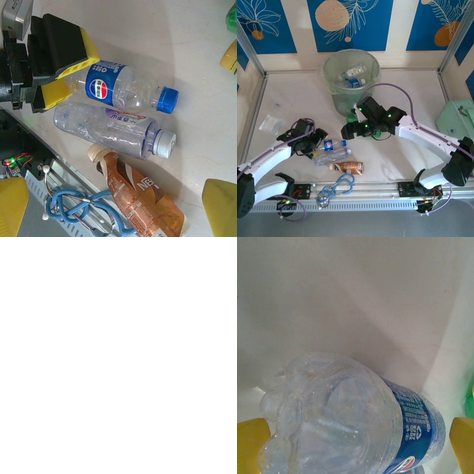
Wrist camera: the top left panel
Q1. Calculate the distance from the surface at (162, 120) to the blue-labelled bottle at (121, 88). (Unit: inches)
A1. In the real scene, the surface at (162, 120) and the blue-labelled bottle at (121, 88) are separated by 2.9 in, point to point.

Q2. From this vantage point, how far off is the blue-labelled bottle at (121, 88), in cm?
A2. The z-distance from the camera to the blue-labelled bottle at (121, 88) is 23.6 cm.

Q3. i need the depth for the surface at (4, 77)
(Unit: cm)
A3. From the lens, the surface at (4, 77) is about 18.7 cm away.

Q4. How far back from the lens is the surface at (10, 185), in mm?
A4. Relative to the camera, the surface at (10, 185) sits at a depth of 80 mm.

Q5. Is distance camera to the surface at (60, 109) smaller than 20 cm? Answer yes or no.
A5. no

